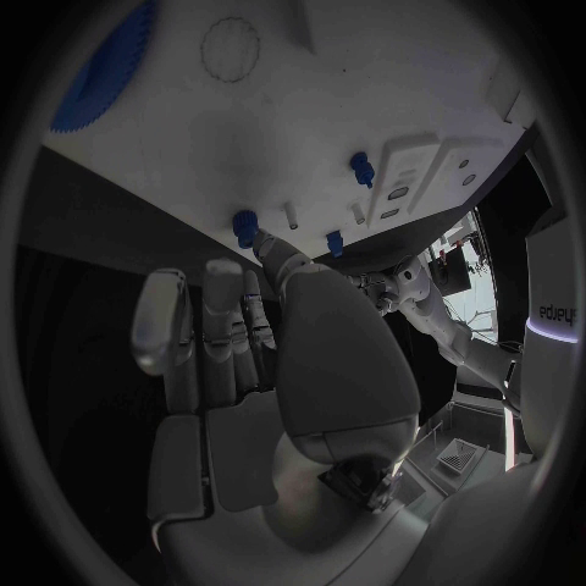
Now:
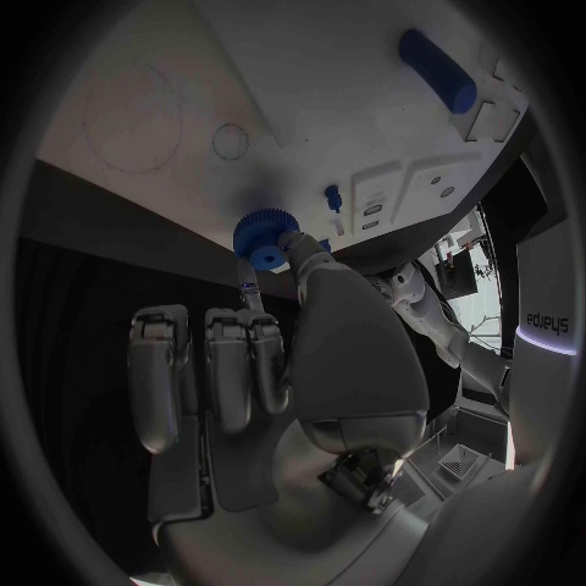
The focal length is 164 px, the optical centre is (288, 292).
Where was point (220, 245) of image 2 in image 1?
[206, 237]
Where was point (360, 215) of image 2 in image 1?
[384, 199]
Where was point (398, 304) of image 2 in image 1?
[404, 303]
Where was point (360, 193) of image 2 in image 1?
[392, 168]
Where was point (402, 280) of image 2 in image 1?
[409, 276]
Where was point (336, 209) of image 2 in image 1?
[367, 183]
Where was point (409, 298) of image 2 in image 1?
[416, 296]
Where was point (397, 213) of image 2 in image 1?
[418, 200]
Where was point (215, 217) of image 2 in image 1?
[198, 190]
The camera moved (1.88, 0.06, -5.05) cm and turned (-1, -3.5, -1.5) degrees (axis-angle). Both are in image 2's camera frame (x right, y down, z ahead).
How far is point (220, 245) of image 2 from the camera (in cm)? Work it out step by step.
Same point in image 1: (206, 237)
Lens distortion: too large to triangulate
Depth: about 19.7 cm
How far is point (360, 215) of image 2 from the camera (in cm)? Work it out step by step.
Same point in image 1: (384, 199)
Lens distortion: too large to triangulate
Depth: about 18.6 cm
